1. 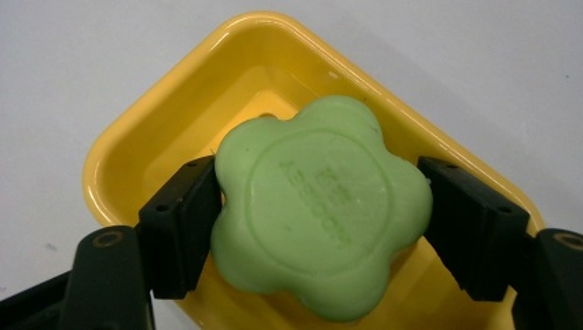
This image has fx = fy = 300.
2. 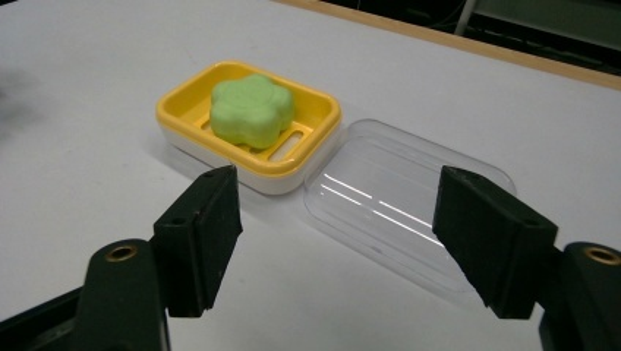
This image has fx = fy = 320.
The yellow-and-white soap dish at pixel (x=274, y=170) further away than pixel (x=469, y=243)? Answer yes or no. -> Yes
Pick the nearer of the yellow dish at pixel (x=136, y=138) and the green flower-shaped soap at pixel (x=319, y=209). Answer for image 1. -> green flower-shaped soap
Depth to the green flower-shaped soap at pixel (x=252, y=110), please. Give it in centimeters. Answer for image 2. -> 23
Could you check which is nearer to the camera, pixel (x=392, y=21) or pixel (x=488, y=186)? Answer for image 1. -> pixel (x=488, y=186)
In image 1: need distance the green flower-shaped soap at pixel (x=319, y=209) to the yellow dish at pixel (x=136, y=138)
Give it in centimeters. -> 7
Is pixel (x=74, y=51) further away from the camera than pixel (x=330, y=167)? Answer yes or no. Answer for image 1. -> Yes
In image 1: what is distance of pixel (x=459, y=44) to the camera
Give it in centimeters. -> 14
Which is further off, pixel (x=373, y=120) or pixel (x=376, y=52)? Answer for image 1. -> pixel (x=376, y=52)
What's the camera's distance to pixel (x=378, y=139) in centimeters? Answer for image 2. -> 27
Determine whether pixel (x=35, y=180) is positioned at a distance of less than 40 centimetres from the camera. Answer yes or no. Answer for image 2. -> Yes
